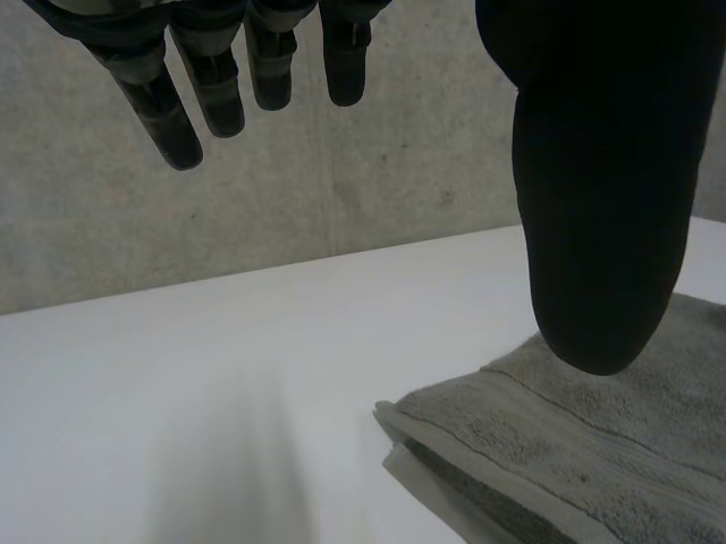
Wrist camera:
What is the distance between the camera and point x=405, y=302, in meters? About 0.586 m.
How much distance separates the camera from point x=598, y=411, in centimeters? The camera is 36.8 cm from point x=598, y=411.
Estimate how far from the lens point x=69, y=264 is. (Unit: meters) I'd say 0.630 m.
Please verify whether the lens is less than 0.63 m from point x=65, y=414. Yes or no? yes
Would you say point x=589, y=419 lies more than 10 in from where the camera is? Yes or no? yes
